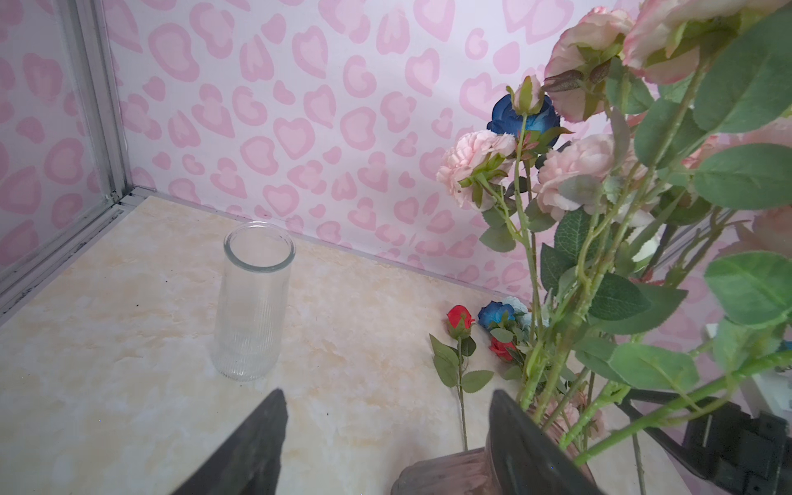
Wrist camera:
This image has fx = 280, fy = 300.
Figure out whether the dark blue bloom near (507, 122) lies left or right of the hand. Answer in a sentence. The lateral correction needed for the dark blue bloom near (507, 122) is to the right.
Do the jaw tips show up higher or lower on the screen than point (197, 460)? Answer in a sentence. In the picture, the jaw tips appear higher than point (197, 460).
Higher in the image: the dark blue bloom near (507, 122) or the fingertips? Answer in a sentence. The dark blue bloom near (507, 122) is higher in the image.
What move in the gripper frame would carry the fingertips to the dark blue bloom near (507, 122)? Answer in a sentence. Move the gripper 126 mm to the right, 68 mm up and 238 mm forward.
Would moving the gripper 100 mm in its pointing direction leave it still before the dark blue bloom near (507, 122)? Yes.
